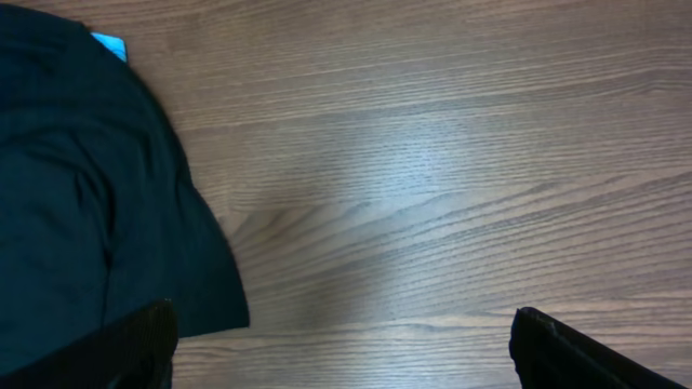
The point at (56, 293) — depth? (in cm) 32.3 centimetres.
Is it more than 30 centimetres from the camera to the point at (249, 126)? Yes.
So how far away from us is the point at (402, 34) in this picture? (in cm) 35.5 centimetres.
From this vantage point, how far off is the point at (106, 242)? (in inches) 12.9 inches.
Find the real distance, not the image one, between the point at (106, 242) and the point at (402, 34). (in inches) 13.9 inches.
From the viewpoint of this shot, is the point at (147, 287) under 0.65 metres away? Yes.
